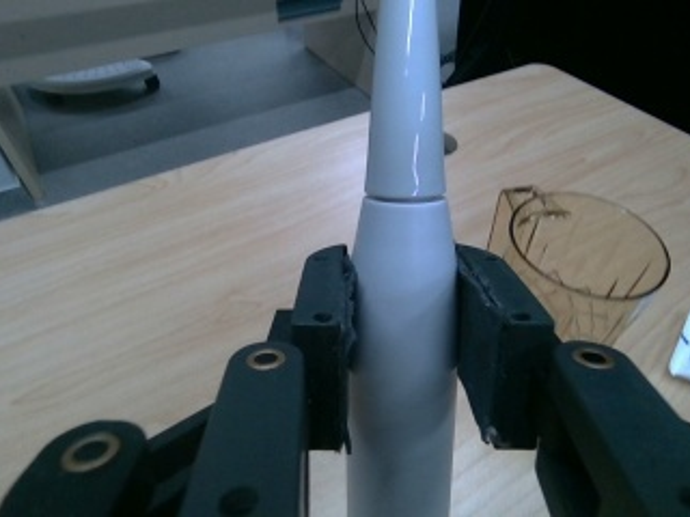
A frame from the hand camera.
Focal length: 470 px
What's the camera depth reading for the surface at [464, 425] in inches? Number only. 10.6
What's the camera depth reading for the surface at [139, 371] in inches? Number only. 11.5
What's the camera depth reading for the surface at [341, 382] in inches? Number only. 3.0
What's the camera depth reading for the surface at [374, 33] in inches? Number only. 58.5
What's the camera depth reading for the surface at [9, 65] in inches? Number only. 42.5
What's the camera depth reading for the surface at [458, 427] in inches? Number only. 10.6
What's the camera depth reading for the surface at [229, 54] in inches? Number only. 74.0
